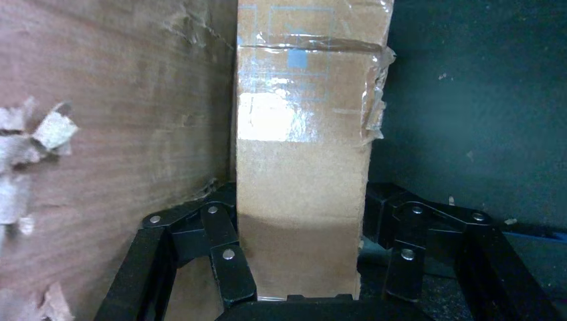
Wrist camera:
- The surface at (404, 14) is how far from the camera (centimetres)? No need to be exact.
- Roughly 19 cm.
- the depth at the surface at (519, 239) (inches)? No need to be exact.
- Roughly 8 in.
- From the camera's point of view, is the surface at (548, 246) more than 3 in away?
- Yes.
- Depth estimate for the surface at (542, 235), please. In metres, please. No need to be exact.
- Roughly 0.19 m.
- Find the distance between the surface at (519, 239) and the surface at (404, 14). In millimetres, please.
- Roughly 170 mm.
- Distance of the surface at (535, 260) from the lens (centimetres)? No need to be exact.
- Roughly 20 cm.
